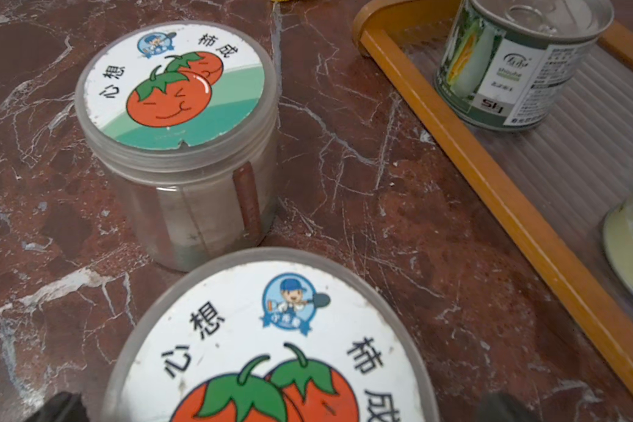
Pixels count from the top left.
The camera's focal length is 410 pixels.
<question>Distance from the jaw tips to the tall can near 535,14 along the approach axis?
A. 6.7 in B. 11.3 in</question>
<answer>A</answer>
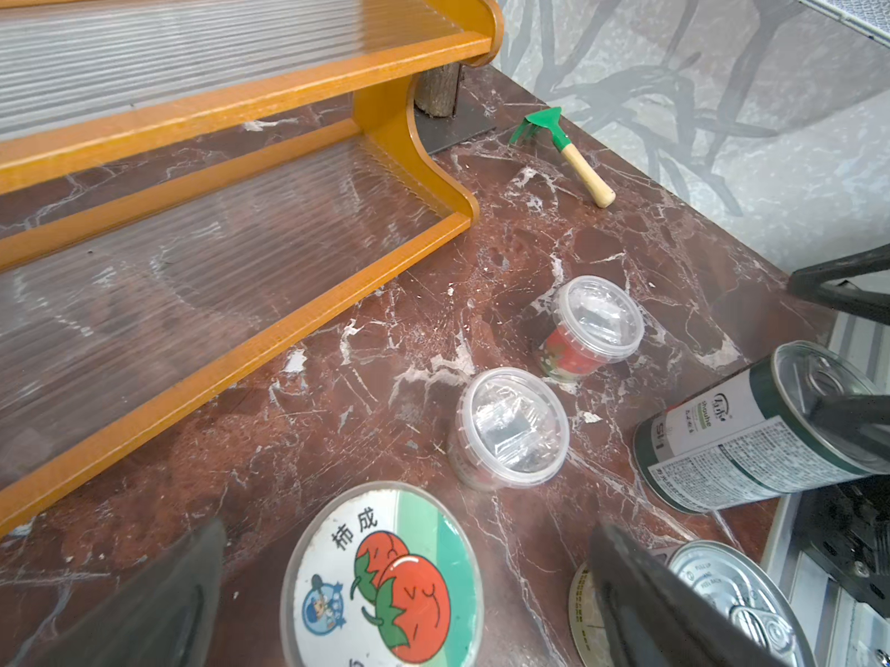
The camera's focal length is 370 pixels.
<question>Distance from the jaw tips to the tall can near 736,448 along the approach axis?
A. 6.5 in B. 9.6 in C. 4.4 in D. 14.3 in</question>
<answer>C</answer>
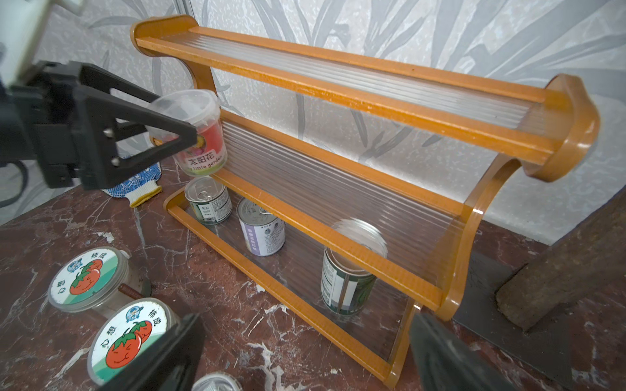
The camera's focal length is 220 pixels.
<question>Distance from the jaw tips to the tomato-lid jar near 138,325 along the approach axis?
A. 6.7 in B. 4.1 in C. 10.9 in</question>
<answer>B</answer>
